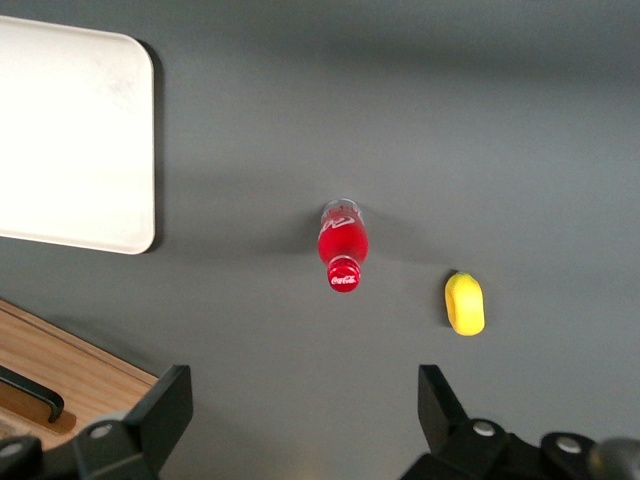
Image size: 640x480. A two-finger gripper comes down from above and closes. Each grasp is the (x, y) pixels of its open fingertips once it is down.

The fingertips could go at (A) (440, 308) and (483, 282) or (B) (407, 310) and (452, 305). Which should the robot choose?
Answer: A

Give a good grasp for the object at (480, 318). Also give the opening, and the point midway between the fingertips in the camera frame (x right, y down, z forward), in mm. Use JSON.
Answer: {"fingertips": [[439, 302], [485, 298]], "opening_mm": 59, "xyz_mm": [181, 79, 505]}

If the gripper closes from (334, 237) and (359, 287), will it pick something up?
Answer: Yes

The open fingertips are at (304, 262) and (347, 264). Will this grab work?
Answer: No

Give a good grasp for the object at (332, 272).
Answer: [[316, 265], [369, 262]]

